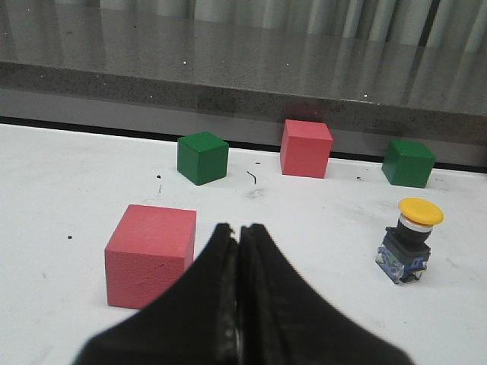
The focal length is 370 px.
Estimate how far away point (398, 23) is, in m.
1.088
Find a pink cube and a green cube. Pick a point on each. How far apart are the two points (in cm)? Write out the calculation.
Pink cube: at (307, 140), depth ≈ 49.5 cm
Green cube: at (202, 151), depth ≈ 45.4 cm
Gap in the image plane ≈ 13.6 cm
Depth gap = 49.5 − 45.4 = 4.1 cm
Distance = √(gap in the image plane² + depth gap²) = √(13.6² + 4.1²) = 14.2 cm
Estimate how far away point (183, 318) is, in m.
0.067
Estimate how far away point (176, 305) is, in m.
0.072
